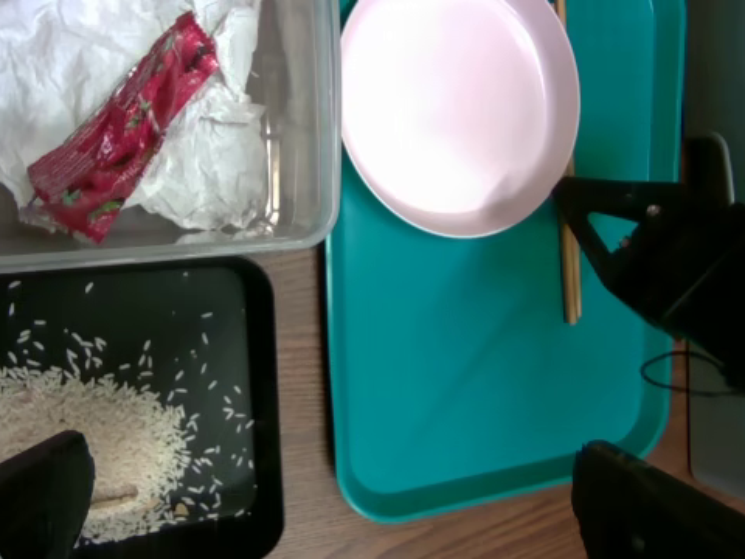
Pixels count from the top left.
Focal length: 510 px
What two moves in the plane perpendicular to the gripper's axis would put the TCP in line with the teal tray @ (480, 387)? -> Right: 0.111 m / down: 0.171 m
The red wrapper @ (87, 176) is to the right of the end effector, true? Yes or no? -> No
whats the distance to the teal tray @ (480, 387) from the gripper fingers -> 0.317 m
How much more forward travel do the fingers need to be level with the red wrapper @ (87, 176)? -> 0.165 m
